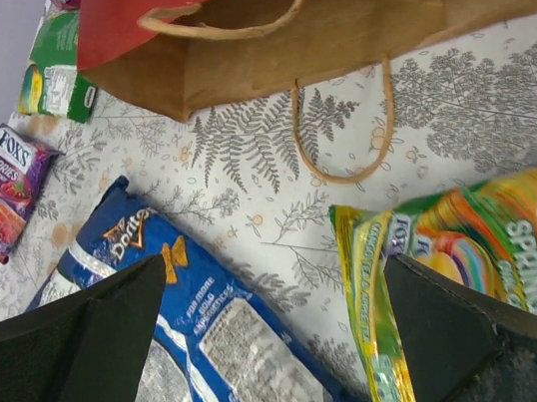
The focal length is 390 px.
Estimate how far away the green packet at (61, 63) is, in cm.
48.4
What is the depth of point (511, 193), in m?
0.199
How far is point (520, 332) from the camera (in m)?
0.072
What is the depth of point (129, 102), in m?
0.339
